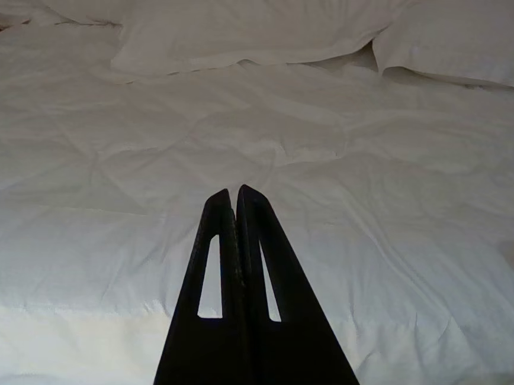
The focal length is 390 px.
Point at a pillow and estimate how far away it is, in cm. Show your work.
Location: (182, 34)
Edges: (120, 38), (372, 38)
Apparent size = 372 − 120 = 252 px
Physical size ≈ 59.5 cm
Distance from the camera = focal length × physical size / apparent size = 390 × 59.5 / 252 = 92.1 cm
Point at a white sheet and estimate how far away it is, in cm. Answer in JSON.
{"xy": [11, 201], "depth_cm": 59.8}
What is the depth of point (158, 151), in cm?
68.6
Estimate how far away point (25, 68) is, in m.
0.949
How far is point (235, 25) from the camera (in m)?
0.901
